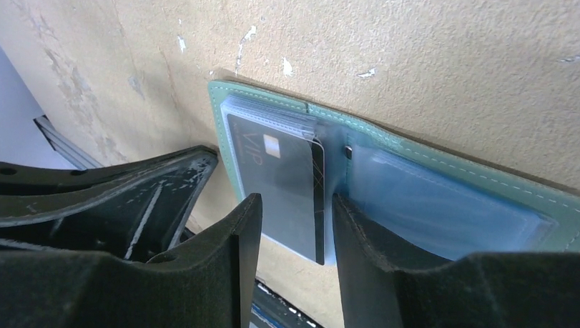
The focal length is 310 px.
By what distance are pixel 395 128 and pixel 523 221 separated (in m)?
0.05

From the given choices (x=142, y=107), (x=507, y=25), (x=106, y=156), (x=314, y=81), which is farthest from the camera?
(x=106, y=156)

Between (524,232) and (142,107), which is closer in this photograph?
(524,232)

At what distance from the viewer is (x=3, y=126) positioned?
1.680 ft

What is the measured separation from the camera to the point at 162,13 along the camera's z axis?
16.3 centimetres

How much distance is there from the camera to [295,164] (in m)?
0.14

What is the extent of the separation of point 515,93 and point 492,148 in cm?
1.9

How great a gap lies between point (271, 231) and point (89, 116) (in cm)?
28.0

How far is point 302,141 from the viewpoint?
129mm

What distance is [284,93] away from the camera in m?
0.14

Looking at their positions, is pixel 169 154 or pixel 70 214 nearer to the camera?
pixel 70 214

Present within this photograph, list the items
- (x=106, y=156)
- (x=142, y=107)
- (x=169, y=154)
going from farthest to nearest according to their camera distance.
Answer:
1. (x=106, y=156)
2. (x=142, y=107)
3. (x=169, y=154)

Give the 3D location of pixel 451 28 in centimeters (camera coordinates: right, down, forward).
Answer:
(4.5, -3.8, 8.5)

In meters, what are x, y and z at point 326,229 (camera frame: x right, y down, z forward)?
(0.018, 0.033, 0.155)

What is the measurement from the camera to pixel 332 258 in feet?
0.57

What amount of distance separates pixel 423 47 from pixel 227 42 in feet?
0.29

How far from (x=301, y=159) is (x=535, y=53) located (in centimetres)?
8.6

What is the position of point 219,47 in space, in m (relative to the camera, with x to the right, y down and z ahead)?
(-0.033, -0.055, 0.149)

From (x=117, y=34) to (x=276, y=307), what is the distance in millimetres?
269

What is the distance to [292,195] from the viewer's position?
6.03 inches

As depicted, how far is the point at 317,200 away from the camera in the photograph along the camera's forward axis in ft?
0.47

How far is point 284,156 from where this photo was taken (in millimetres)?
142

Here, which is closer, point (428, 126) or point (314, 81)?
point (428, 126)
